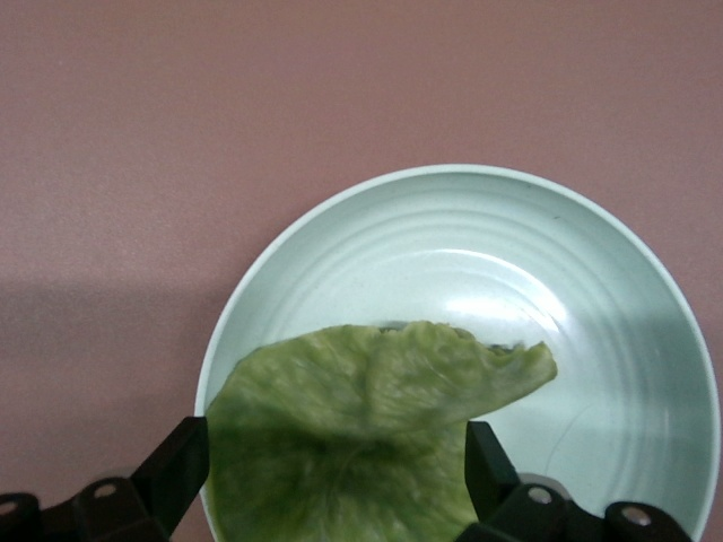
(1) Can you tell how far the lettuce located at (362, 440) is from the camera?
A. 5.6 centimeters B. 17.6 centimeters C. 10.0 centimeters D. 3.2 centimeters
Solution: B. 17.6 centimeters
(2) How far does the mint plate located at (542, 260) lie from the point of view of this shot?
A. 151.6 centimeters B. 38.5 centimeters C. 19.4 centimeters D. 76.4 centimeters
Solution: C. 19.4 centimeters
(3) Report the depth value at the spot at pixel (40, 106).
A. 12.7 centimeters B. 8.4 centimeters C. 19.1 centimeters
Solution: C. 19.1 centimeters
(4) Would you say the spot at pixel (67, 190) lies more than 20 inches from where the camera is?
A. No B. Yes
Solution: A. No
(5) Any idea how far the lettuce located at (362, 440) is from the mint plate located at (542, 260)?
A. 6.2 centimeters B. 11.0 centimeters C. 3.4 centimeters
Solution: B. 11.0 centimeters
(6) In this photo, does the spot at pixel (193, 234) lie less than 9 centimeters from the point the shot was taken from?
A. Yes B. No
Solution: B. No
